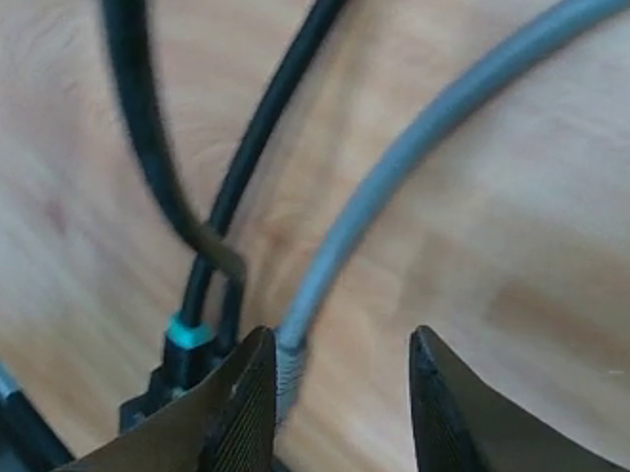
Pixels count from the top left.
Operator: Check whether the spot at (248,375) lies at a greater depth than the spot at (267,200).
a: Yes
b: No
Robot: b
Operator: Check whether the spot at (610,8) lies at a greater depth than the spot at (88,303).
a: No
b: Yes
Robot: a
Operator: Check whether the spot at (80,305) lies at a greater depth than the spot at (541,431).
a: No
b: Yes
Robot: b
Operator: Tell me how far into the scene the spot at (596,282) sits, measured from the camera.
a: 128 mm
b: 31 mm
c: 63 mm
Robot: a
Operator: Give the 3D distance separating the spot at (541,431) and the spot at (88,303).
a: 221 mm
b: 359 mm
c: 953 mm
d: 585 mm
Robot: a
